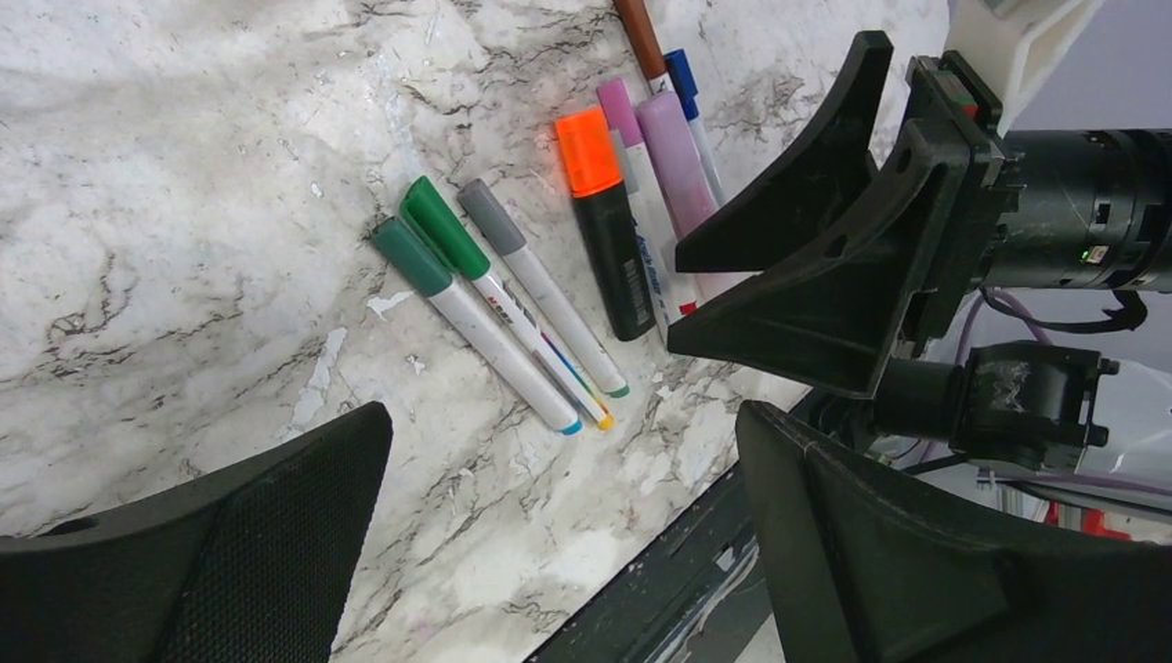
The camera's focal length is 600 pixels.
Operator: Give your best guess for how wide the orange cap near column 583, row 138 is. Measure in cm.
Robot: About 2.4 centimeters.
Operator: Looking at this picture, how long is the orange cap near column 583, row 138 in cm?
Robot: About 3.3 centimeters.
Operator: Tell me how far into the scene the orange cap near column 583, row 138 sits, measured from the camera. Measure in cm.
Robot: About 25.5 centimeters.
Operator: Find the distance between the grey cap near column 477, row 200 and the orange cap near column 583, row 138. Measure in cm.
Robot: About 5.8 centimeters.
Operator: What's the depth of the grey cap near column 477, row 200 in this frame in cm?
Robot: About 22.9 centimeters.
